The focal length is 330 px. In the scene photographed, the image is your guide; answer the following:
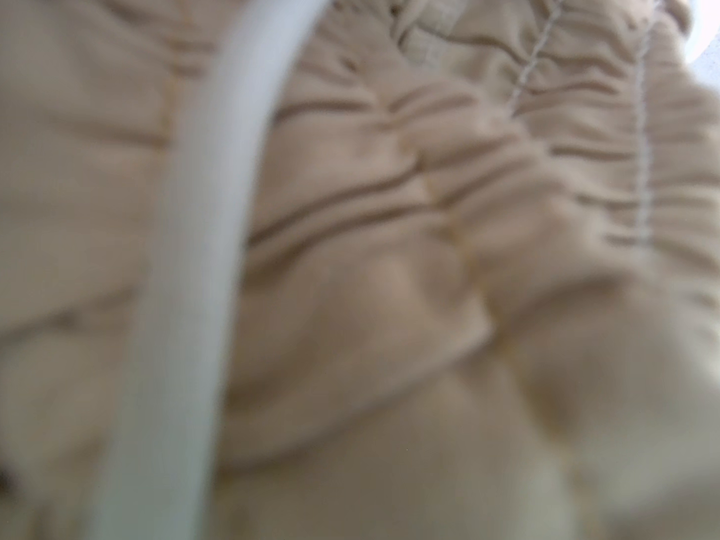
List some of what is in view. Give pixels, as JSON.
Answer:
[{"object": "blurred white cord", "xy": [209, 239]}, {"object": "beige shorts", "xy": [415, 239]}]

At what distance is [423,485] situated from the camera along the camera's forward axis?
76mm

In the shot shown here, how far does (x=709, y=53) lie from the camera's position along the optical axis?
0.246 metres

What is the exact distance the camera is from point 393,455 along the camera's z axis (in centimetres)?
8.2

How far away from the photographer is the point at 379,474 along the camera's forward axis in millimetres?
72

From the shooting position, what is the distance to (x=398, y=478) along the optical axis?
0.079m
